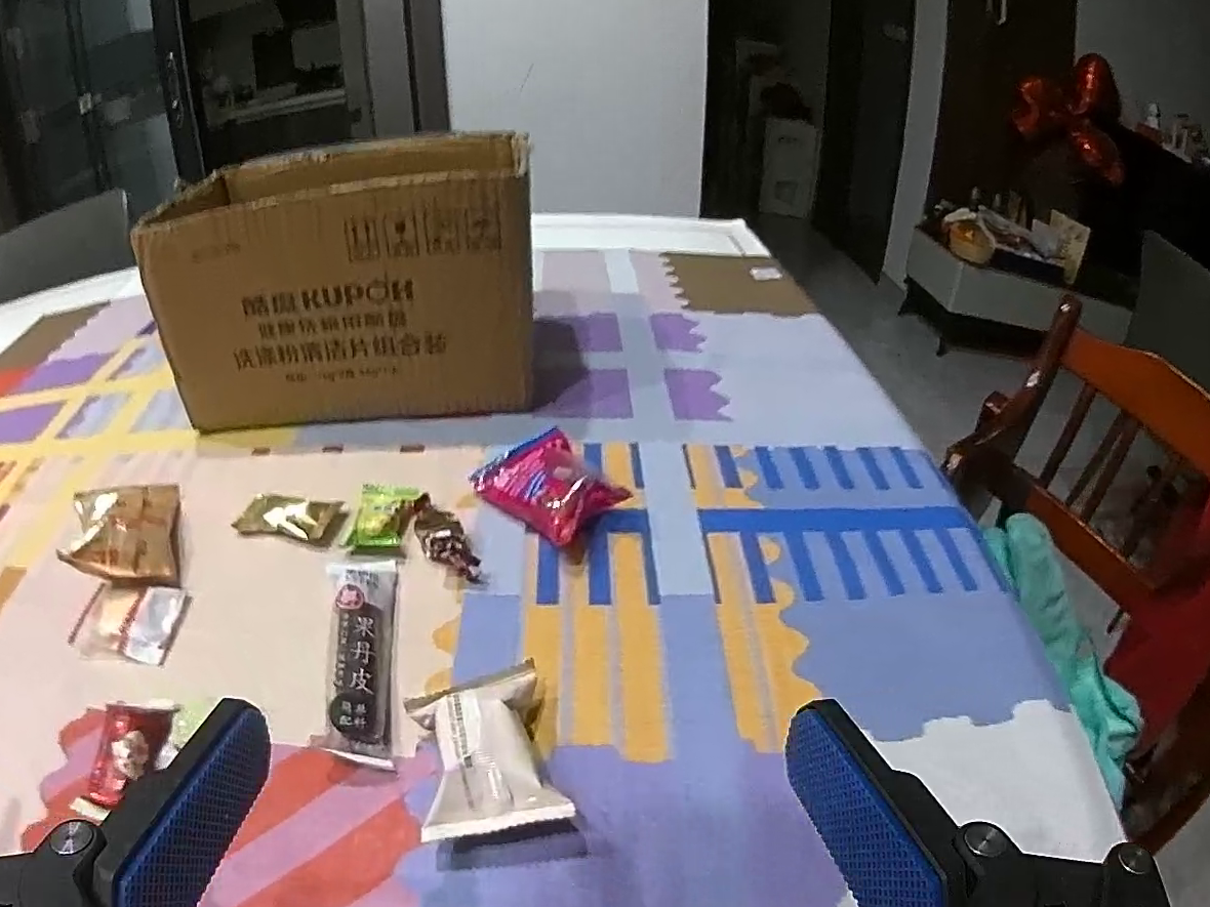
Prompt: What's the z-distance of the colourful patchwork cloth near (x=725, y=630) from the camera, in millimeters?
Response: 260

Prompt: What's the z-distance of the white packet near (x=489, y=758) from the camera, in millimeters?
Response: 194

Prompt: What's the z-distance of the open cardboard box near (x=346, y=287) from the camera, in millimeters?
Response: 319

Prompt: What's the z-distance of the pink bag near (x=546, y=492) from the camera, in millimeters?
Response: 294

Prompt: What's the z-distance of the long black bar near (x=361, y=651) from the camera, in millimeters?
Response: 241

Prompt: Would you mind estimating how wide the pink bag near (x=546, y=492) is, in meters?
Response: 0.042

